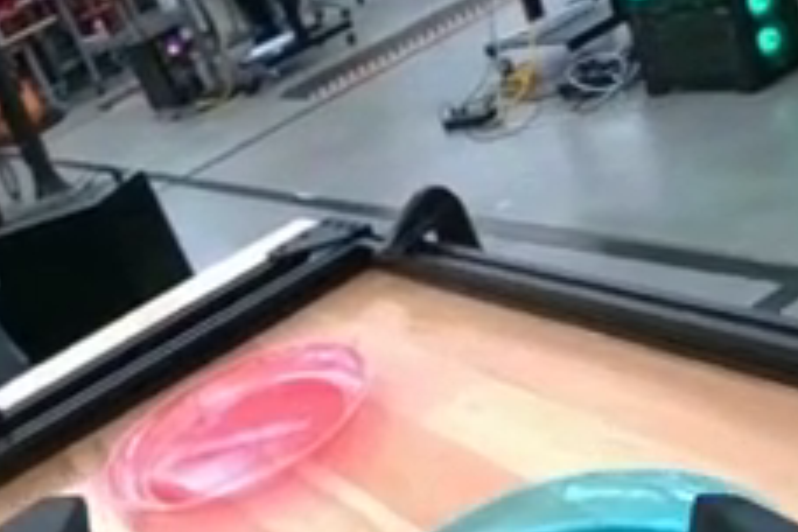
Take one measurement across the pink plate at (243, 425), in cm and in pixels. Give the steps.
Actual size ≈ 15.8 cm
Opposite edges: (117, 499), (365, 362)
Size in the image = √((365 - 117)² + (499 - 362)²) = 283 px
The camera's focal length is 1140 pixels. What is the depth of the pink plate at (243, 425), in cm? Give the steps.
Depth = focal length · actual size / size in the image = 1140 · 15.8 / 283 = 63.6 cm
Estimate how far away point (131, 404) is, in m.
0.738
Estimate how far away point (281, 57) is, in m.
5.267
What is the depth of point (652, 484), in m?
0.423
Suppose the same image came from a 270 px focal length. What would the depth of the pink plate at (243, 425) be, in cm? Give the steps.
Depth = focal length · actual size / size in the image = 270 · 15.8 / 283 = 15.1 cm
